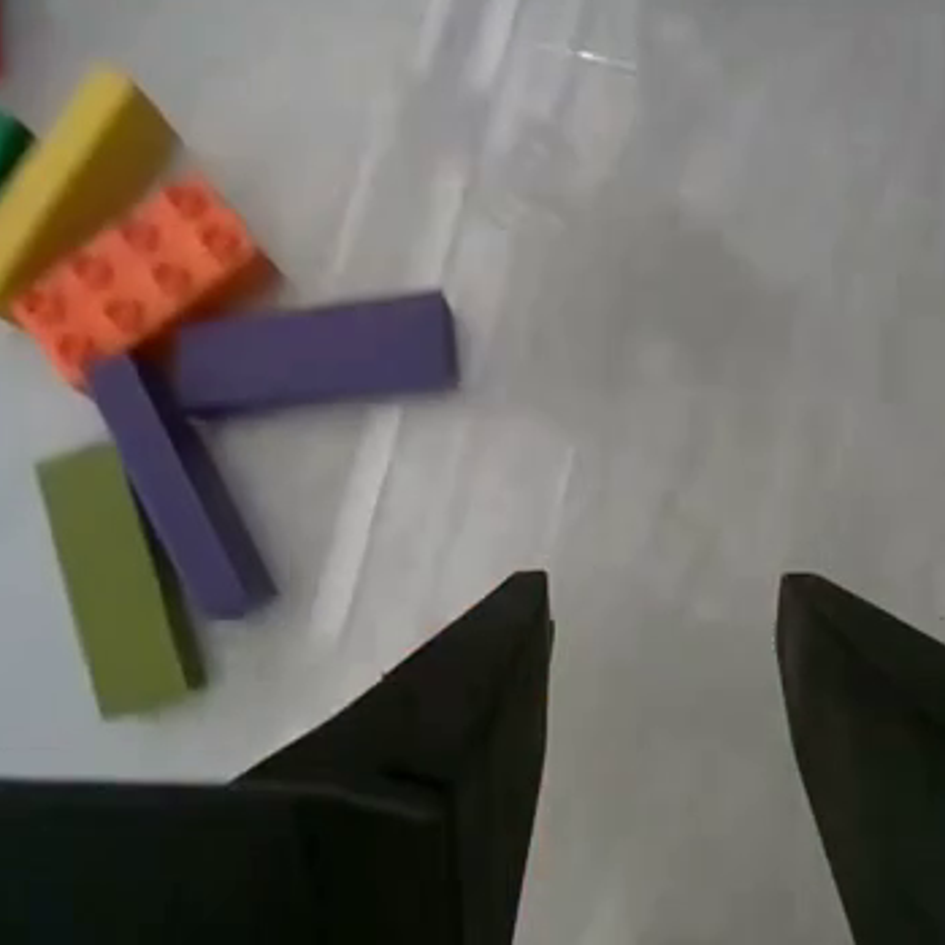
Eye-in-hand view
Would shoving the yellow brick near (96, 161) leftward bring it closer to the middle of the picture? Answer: No.
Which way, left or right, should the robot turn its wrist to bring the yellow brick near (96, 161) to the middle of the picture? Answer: Left.
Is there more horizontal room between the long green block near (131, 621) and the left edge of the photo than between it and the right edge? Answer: No.
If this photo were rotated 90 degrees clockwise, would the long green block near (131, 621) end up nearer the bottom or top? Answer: Top.
